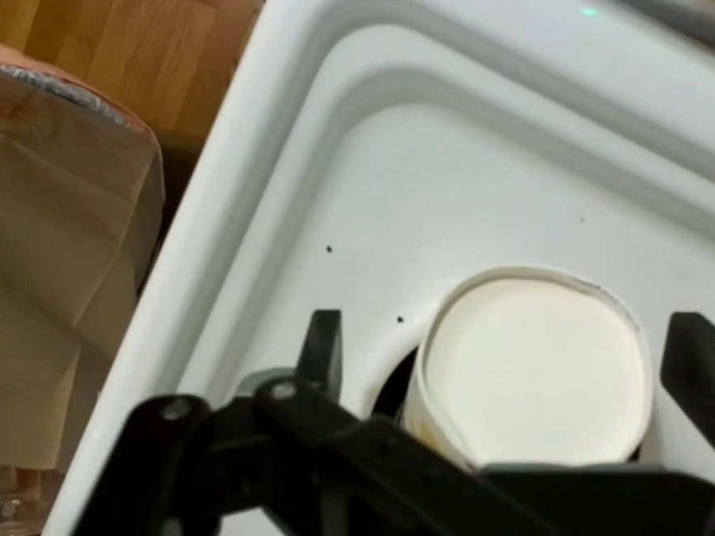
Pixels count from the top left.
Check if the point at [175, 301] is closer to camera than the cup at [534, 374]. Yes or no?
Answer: no
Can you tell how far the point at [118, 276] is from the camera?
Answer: 44.6 centimeters from the camera.
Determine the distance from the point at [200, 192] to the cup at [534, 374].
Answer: Roughly 11.0 centimeters in a straight line.
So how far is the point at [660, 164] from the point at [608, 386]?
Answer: Approximately 8.1 centimeters.
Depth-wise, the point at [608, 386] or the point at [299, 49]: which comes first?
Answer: Looks like the point at [608, 386].
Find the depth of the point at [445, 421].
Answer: Close to 14.7 centimeters.
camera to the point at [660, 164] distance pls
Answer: I'd say 18.6 centimeters.
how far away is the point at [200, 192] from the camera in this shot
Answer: The point at [200, 192] sits about 18.3 centimeters away.
